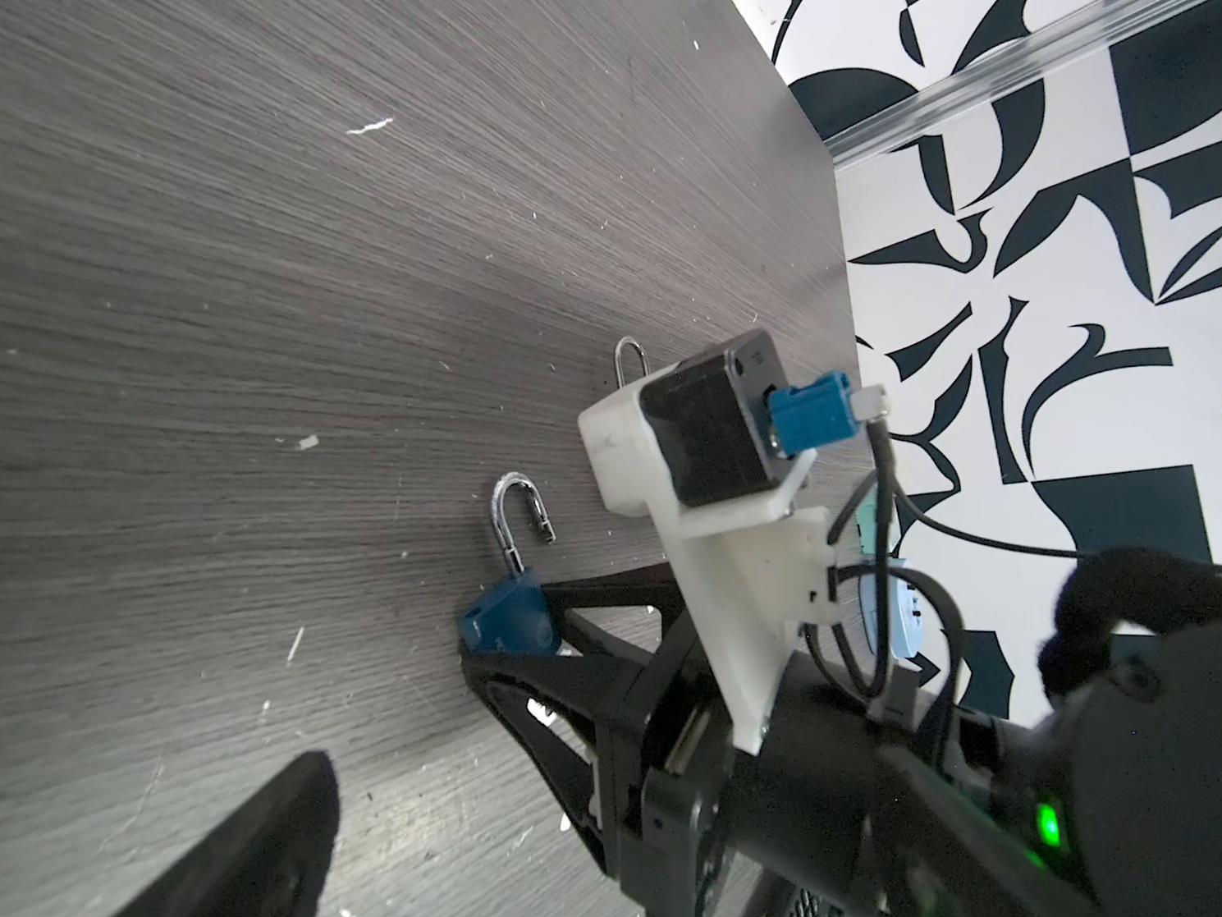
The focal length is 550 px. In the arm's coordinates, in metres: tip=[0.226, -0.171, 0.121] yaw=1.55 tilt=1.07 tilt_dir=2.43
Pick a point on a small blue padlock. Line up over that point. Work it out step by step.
Small blue padlock: pixel (508, 624)
Where the gripper would land: (306, 726)
Offset right in the image ~ 0.065 m
Offset up in the image ~ 0.028 m
Image right, in the arm's axes = (cos(yaw), sin(yaw)) = (cos(1.55), sin(1.55)) = (0.021, 1.000)
Image up, in the arm's axes = (-sin(yaw), cos(yaw)) = (-1.000, 0.021)
Move = offset right * image right + offset up * image up = 0.065 * (0.021, 1.000) + 0.028 * (-1.000, 0.021) = (-0.027, 0.066) m
Goal = tip + move = (0.226, -0.171) + (-0.027, 0.066) = (0.199, -0.105) m
Length of the move = sqrt((-0.027)**2 + 0.066**2) = 0.071 m
Lined up before the move (within 0.02 m)? 0.071 >= 0.02, so no
